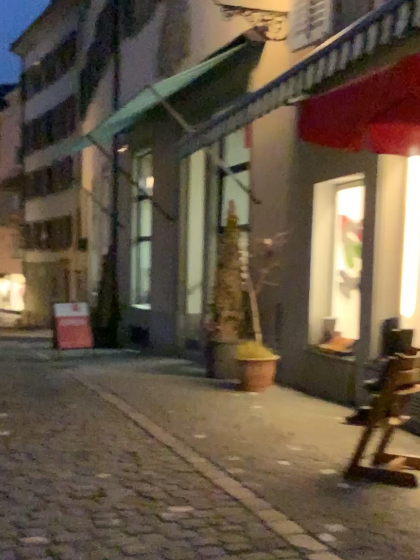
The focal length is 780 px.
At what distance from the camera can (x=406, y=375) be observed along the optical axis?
4.75m

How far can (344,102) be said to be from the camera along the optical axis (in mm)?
2982

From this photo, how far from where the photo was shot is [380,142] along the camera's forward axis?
3.88 m

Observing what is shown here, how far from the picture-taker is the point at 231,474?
4.79m

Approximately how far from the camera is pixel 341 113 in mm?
2998

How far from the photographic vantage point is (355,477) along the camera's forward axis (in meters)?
4.65

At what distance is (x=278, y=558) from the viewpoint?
3.44 metres

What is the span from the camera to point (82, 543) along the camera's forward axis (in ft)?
11.6

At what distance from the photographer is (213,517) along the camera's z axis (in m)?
3.98
